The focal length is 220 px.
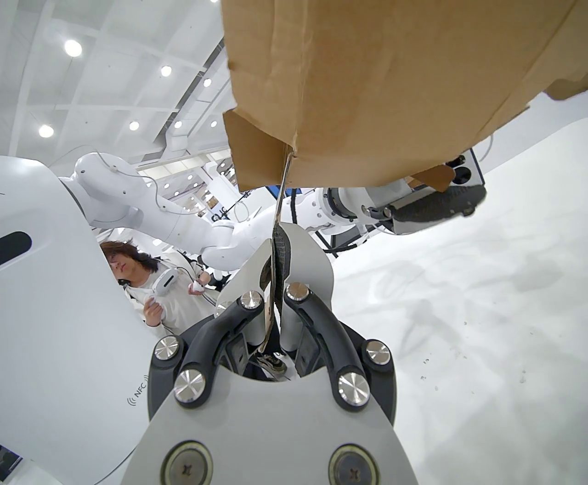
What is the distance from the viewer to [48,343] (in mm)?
220

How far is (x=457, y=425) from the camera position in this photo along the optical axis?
0.18 m

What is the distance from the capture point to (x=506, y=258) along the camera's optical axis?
27.0 centimetres

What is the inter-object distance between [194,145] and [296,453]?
18.881 ft

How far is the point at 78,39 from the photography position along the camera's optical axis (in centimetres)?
207.1

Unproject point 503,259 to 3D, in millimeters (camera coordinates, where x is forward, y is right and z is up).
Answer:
(272, 291, -33)

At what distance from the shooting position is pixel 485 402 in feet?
0.60

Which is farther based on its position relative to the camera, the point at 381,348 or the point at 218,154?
the point at 218,154

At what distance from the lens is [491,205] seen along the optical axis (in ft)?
1.17

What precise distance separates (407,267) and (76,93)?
12.785 ft

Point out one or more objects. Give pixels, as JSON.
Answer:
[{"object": "carton", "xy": [389, 83]}]

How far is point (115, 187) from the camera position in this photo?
38.2cm

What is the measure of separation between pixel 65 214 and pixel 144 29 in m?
3.62

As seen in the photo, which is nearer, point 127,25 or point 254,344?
point 254,344

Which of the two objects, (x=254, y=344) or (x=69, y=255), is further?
(x=69, y=255)

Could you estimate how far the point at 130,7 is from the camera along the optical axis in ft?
7.20

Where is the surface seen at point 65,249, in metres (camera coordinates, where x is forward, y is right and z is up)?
(0.260, -0.269, -0.018)

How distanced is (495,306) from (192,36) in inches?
171.18
